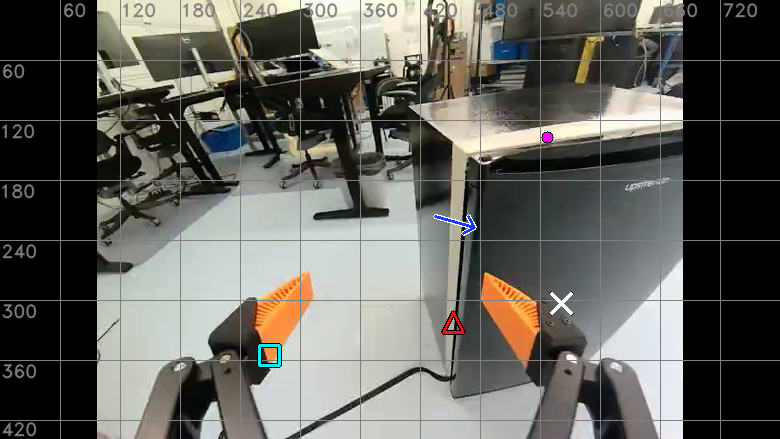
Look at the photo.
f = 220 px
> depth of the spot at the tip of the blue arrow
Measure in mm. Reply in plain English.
Looks like 289 millimetres.
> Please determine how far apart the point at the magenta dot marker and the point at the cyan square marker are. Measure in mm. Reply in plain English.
Roughly 347 millimetres.
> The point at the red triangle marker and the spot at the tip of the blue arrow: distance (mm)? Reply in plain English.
Roughly 302 millimetres.
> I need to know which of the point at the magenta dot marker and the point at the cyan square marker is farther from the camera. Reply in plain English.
The point at the magenta dot marker is deeper.
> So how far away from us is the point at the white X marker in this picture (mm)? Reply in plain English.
Its depth is about 426 millimetres.
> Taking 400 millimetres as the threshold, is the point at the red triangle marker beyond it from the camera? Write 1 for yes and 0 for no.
1
